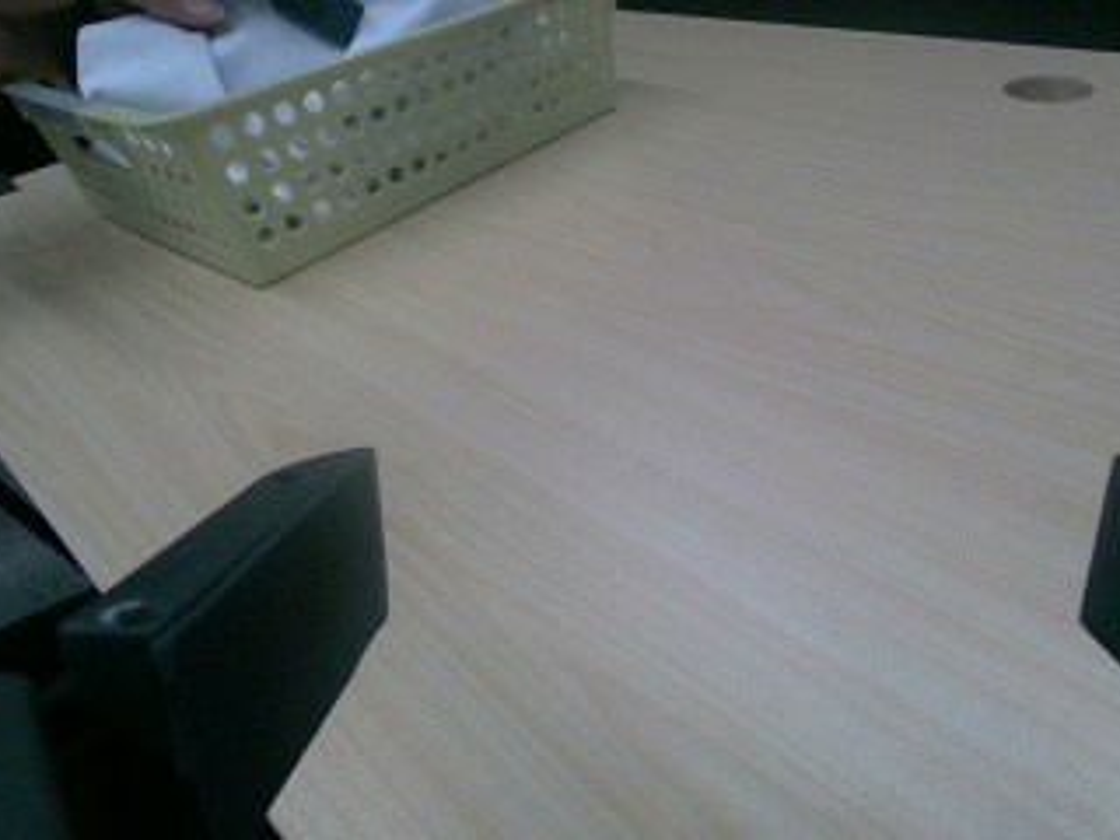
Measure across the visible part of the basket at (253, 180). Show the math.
Actual span ≈ 31.3 cm
Opposite edges: (86, 194), (614, 104)
Span in the image = √((614 − 86)² + (194 − 104)²) = 536 px
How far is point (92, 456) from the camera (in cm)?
27.8
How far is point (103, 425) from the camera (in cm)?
29.3
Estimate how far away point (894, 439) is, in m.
0.24
